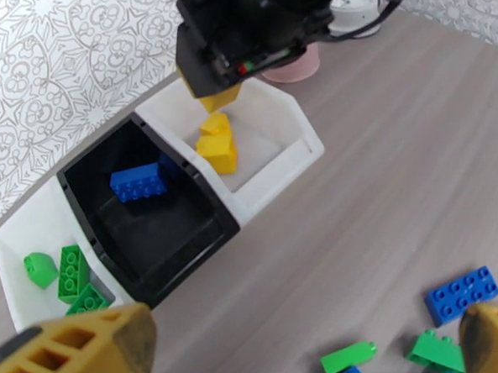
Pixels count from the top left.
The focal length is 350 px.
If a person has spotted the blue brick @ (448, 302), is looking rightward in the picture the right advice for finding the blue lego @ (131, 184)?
No

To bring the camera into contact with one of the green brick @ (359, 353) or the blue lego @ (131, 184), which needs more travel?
The blue lego

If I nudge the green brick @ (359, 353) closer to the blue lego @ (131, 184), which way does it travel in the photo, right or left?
Left

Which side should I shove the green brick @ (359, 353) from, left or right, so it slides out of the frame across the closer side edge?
Left

